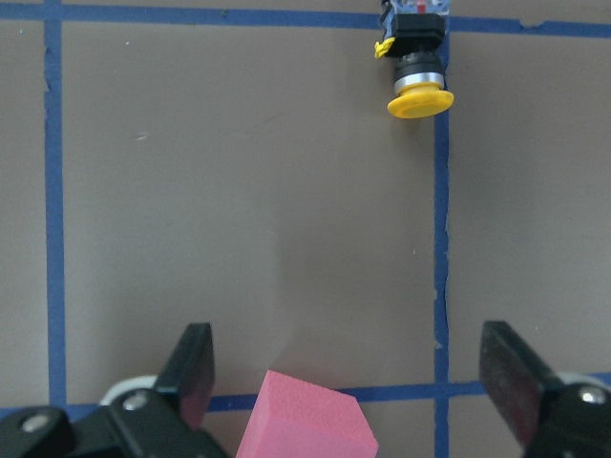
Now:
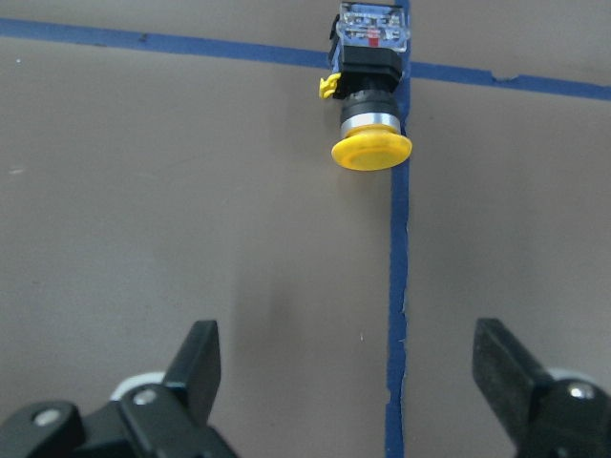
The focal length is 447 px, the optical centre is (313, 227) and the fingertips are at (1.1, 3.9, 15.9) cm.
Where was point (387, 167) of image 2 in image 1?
[431, 115]
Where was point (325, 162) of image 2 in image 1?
[379, 112]
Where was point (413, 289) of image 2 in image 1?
[453, 214]
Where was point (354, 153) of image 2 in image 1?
[407, 107]
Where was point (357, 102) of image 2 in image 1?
[409, 63]
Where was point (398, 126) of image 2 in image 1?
[442, 81]
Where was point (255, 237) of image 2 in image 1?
[326, 180]
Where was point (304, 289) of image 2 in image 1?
[366, 220]
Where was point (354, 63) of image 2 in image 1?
[406, 29]
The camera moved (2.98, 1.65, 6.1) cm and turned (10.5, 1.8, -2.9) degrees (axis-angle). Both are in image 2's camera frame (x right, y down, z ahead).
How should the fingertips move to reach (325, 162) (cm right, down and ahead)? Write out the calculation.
Match in image 1: (379, 112)
Lens distortion: small
Without the rotation = (379, 112) rotated by (-10.5, -1.8, 2.9) degrees = (367, 200)
Parallax in x = 367 - 325 = 42 px
Pixels from centre = 367 - 313 = 54 px
Depth = (focal length · move right - pixels from centre · move ahead) / parallax = (447 · 2.98 - 54 · 6.1) / 42 = (1332.06 - 329.4) / 42 = 1002.66 / 42 = 23.9 cm
Right of the camera = (x - centre x) · depth / focal length = (325 - 313) · 23.9 / 447 = 0.6 cm
Down from the camera = (y - centre y) · depth / focal length = (162 - 227) · 23.9 / 447 = -3.5 cm
From the fingertips = (right, down, depth) - fingertips = (0.6, -3.5, 23.9) - (1.1, 3.9, 15.9) = (-0.5, -7.4, 8.0) cm
Between the fingers? no
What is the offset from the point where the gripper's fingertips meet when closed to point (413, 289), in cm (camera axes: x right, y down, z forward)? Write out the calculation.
Match in image 1: (453, 214)
Lens distortion: small
Without the rotation = (453, 214) rotated by (-10.5, -1.8, 2.9) degrees = (438, 303)
Parallax in x = 438 - 413 = 25 px
Pixels from centre = 438 - 313 = 125 px
Depth = (focal length · move right - pixels from centre · move ahead) / parallax = (447 · 2.98 - 125 · 6.1) / 25 = (1332.06 - 762.5) / 25 = 569.56 / 25 = 22.8 cm
Right of the camera = (x - centre x) · depth / focal length = (413 - 313) · 22.8 / 447 = 5.1 cm
Down from the camera = (y - centre y) · depth / focal length = (289 - 227) · 22.8 / 447 = 3.2 cm
From the fingertips = (right, down, depth) - fingertips = (5.1, 3.2, 22.8) - (1.1, 3.9, 15.9) = (4.0, -0.7, 6.9) cm
Between the fingers? no
